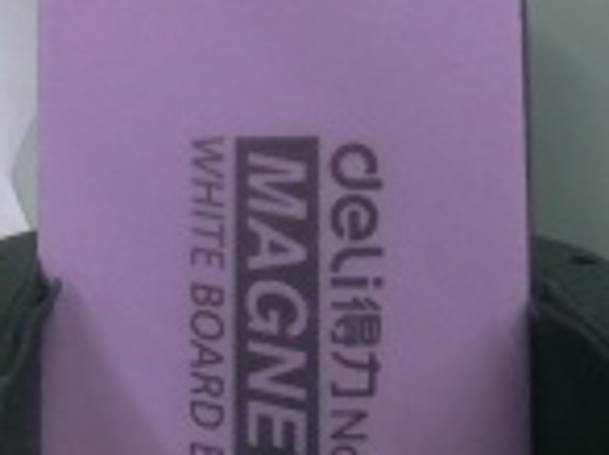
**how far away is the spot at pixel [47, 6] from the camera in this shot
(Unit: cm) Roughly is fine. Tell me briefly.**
The spot at pixel [47, 6] sits 9 centimetres from the camera.

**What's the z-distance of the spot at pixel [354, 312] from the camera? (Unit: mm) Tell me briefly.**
Along the camera's viewing axis, the spot at pixel [354, 312] is 88 millimetres out.

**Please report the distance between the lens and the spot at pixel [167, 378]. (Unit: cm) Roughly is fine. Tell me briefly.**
The z-distance from the camera to the spot at pixel [167, 378] is 9 centimetres.

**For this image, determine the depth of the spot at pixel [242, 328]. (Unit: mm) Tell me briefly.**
From the lens, the spot at pixel [242, 328] is about 87 millimetres away.

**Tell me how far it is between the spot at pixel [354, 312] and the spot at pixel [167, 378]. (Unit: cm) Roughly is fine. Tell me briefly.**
From the spot at pixel [354, 312] to the spot at pixel [167, 378] it is 2 centimetres.

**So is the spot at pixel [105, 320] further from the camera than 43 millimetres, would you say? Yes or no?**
Yes.

